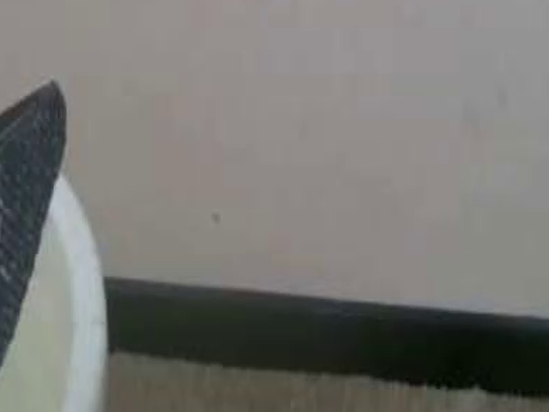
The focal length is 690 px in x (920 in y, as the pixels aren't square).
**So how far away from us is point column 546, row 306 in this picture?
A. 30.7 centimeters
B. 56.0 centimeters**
B.

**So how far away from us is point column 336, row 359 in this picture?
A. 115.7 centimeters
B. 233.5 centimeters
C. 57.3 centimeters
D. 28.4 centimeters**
C.

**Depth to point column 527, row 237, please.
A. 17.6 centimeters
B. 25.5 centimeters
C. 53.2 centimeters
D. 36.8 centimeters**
C.

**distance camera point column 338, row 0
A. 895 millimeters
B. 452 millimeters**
B.

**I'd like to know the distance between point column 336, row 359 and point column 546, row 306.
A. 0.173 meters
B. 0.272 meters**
A.

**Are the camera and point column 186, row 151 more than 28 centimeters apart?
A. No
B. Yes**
B.

